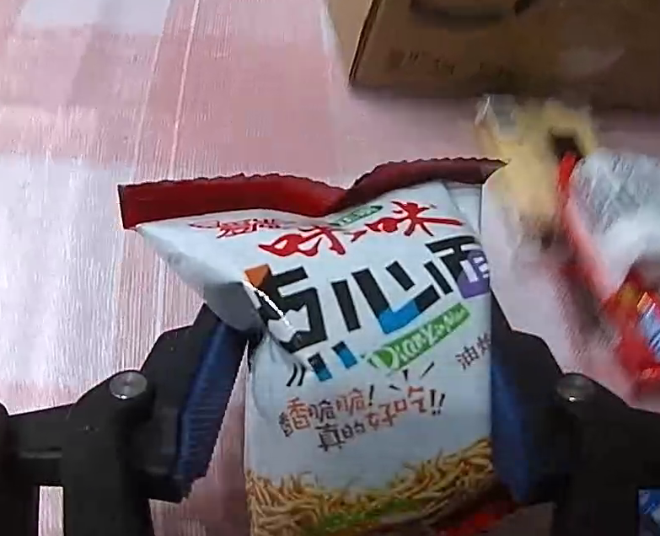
Camera-to-point at <573, 275> range (cm)? Answer in a sentence. Answer: The range from the camera to the point at <573, 275> is 23.9 centimeters.
How far does the camera sit from the point at <297, 446> (cm)? Answer in a sentence. Answer: Along the camera's viewing axis, the point at <297, 446> is 8.8 centimeters out.
Check whether the distance from the camera to the point at <443, 383> is below 20 centimeters. Answer: yep
